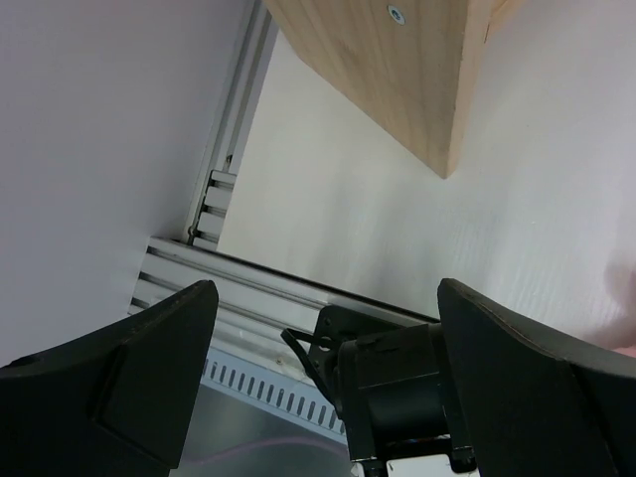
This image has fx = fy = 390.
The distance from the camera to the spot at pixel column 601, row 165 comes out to 12.5 in.
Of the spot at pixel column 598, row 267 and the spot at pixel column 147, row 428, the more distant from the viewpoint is the spot at pixel column 598, row 267.
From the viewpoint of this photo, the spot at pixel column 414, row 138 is 12.2 in away.
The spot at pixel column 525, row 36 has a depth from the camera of 13.4 in.
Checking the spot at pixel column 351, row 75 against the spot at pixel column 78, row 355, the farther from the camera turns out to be the spot at pixel column 351, row 75.
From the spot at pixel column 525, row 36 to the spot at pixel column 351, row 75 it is 6.8 in.
